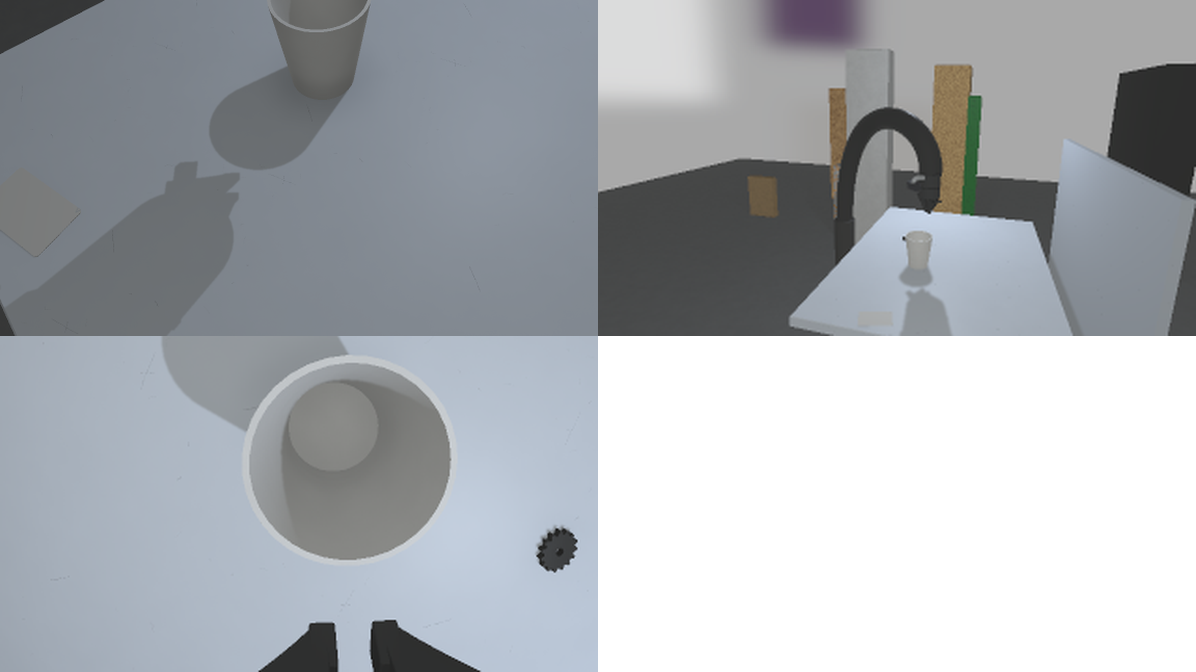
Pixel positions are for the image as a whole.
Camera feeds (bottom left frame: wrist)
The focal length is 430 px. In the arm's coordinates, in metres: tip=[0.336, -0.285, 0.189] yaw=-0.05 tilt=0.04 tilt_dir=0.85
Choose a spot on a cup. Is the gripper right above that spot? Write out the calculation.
Cup: pixel (349, 461)
Going straight down, the gripper lands at: (320, 466)
Offset right in the picture ≈ 0.019 m
Offset up in the picture ≈ 0.003 m
Picture right, in the arm's axes = (cos(yaw), sin(yaw)) = (cos(-0.05), sin(-0.05)) = (0.999, -0.050)
Picture up, in the arm's axes = (-sin(yaw), cos(yaw)) = (0.050, 0.999)
Move = offset right × picture right + offset up × picture up = 0.019 × (0.999, -0.050) + 0.003 × (0.050, 0.999) = (0.019, 0.002) m
Goal = tip + move = (0.336, -0.285) + (0.019, 0.002) = (0.355, -0.283) m
Length of the move = √(0.019² + 0.002²) = 0.019 m
Lined up (within 0.02 m)? 0.019 < 0.02, so yes
